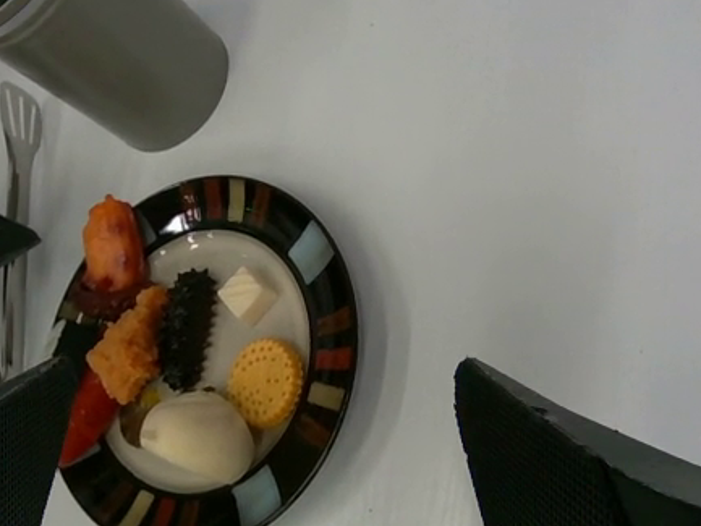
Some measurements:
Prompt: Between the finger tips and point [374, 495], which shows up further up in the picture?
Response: The finger tips.

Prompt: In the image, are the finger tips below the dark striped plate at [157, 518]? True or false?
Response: False.

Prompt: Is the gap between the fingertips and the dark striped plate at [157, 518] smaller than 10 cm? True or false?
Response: False.

